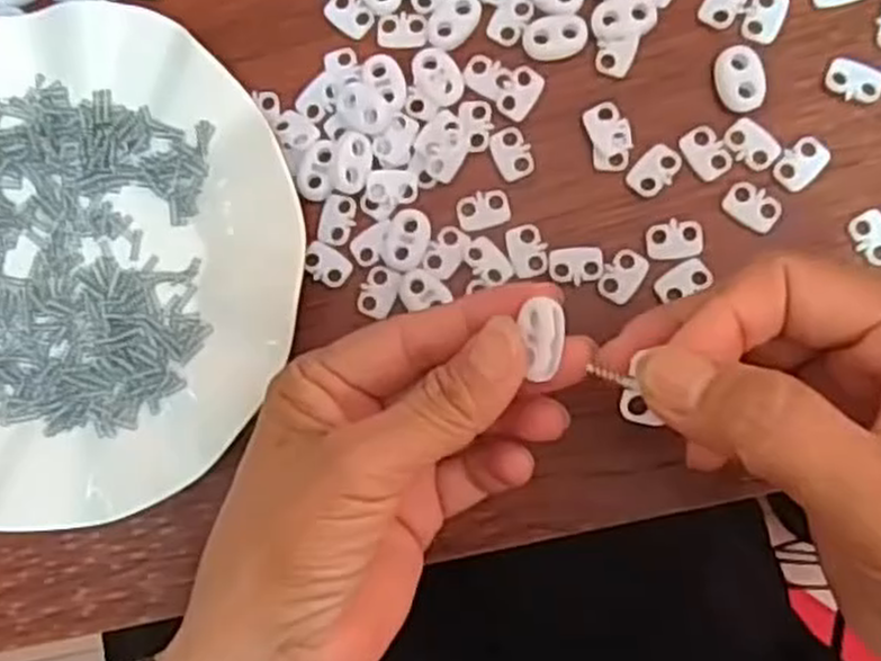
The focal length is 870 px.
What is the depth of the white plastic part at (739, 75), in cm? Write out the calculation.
Endpoints: (739, 44), (739, 115)
Real size: about 2.5 cm
Size in the image = 115 - 44 = 71 px
Distance from the camera = focal length * real size / size in the image = 870 * 2.5 / 71 = 30.6 cm
